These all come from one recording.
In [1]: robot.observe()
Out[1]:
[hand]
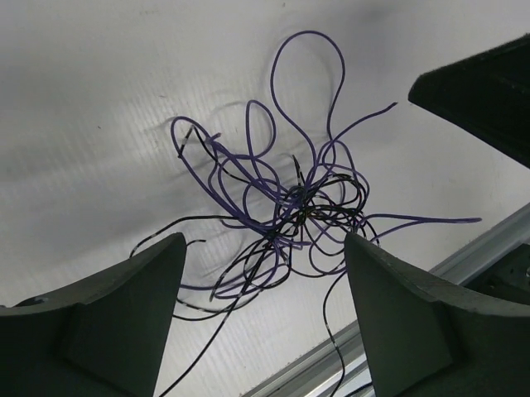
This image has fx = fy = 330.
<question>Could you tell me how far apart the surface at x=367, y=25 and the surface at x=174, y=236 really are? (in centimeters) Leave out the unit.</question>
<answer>20.4</answer>
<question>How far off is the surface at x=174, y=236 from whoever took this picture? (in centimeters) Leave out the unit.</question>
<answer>14.2</answer>
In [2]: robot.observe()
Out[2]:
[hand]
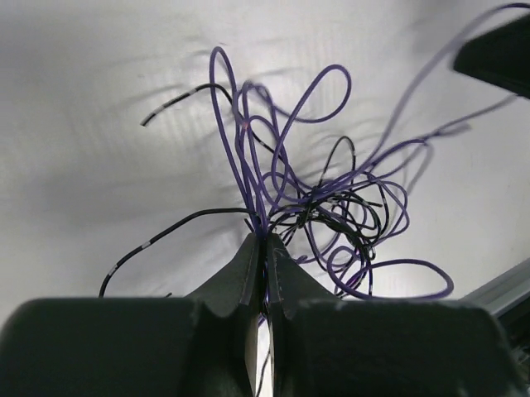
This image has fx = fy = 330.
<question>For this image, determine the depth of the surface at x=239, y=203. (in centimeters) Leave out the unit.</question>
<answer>16.1</answer>
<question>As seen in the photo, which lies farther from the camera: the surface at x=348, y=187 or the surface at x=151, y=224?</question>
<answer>surface at x=348, y=187</answer>
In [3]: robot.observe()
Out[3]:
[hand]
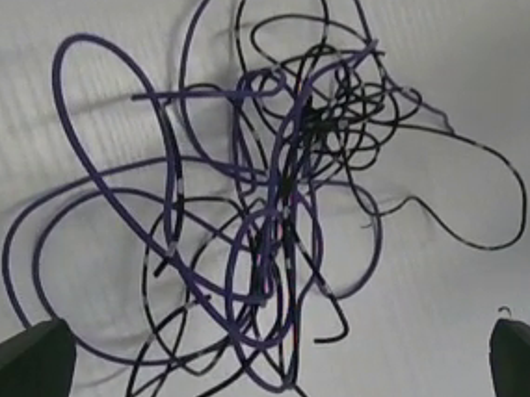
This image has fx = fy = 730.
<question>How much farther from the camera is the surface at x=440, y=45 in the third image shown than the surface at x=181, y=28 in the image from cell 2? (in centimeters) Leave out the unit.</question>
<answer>16.0</answer>
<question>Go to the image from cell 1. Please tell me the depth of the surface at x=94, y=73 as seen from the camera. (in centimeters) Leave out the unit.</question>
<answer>16.7</answer>
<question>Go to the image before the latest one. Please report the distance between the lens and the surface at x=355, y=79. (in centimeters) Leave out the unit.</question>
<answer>16.7</answer>
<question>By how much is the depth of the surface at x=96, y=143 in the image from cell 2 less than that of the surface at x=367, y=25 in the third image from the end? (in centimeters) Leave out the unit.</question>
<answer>9.6</answer>
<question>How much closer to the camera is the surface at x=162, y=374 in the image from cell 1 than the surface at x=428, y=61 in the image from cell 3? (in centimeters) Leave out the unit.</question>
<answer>7.3</answer>
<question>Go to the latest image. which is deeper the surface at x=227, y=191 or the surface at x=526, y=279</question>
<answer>surface at x=526, y=279</answer>
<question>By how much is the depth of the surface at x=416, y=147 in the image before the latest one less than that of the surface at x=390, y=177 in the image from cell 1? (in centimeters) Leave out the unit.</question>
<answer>7.1</answer>
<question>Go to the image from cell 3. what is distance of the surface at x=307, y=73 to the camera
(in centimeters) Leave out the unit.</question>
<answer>26.7</answer>
